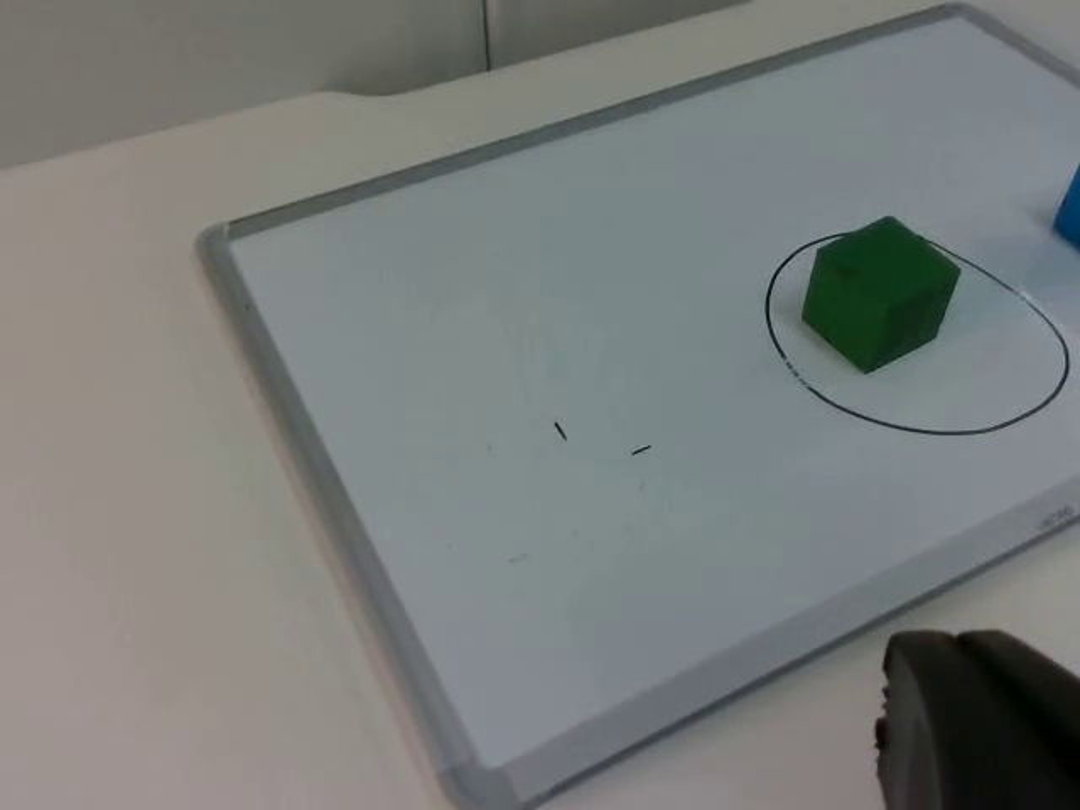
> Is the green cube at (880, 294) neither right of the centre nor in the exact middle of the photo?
no
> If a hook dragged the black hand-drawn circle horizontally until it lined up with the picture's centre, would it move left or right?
left
